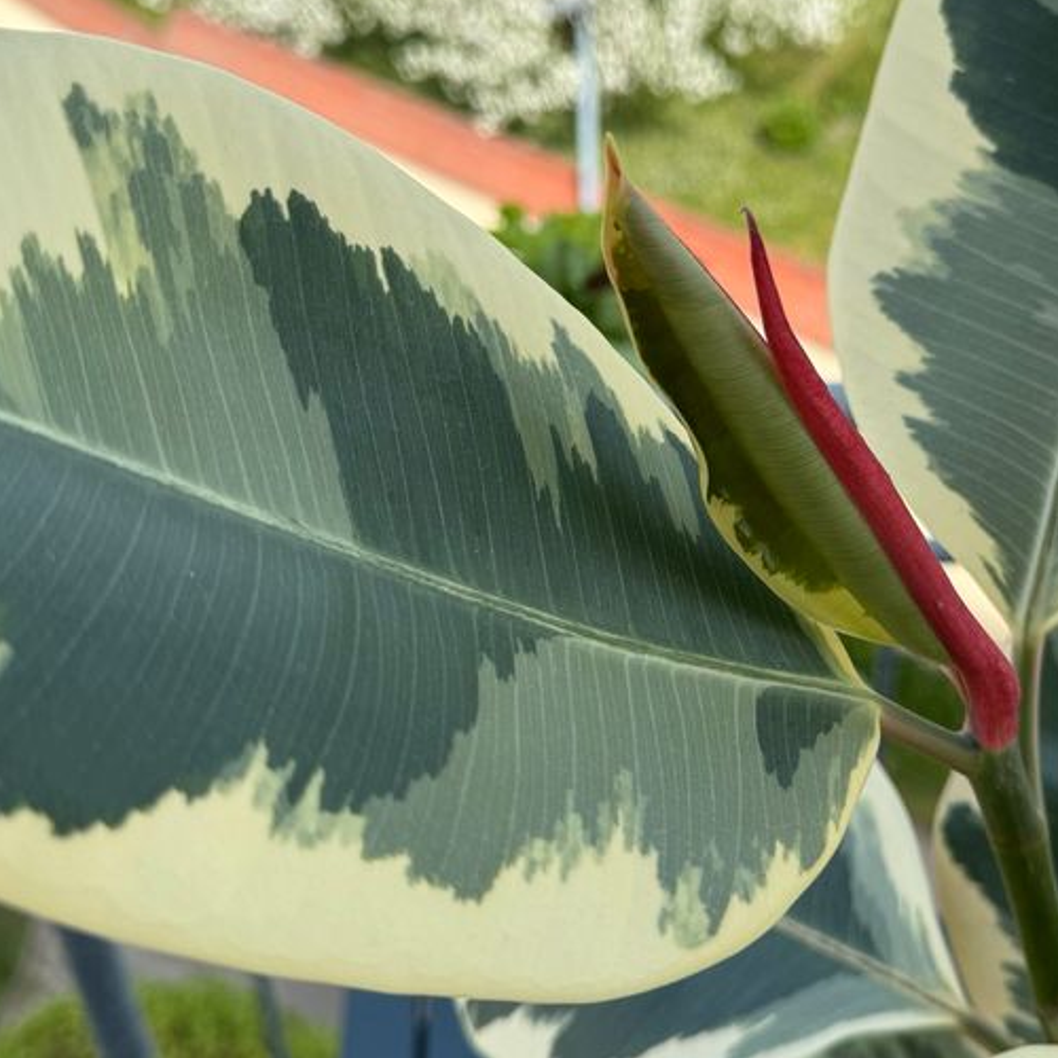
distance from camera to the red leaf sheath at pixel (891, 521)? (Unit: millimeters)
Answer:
about 311 millimeters
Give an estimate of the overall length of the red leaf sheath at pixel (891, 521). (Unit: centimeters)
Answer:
about 8.9 centimeters
